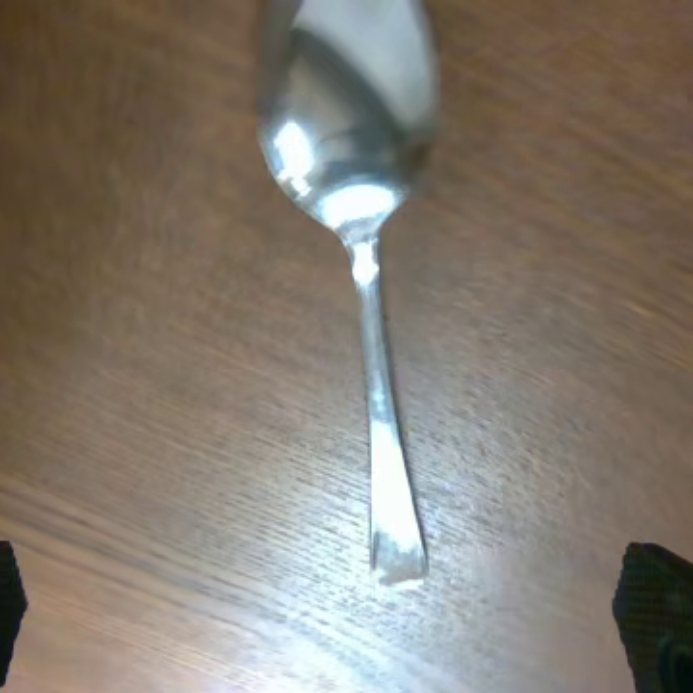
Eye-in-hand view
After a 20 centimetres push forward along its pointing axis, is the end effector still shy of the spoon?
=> No.
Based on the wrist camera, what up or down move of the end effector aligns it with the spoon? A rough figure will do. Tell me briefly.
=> Move 7 centimetres up.
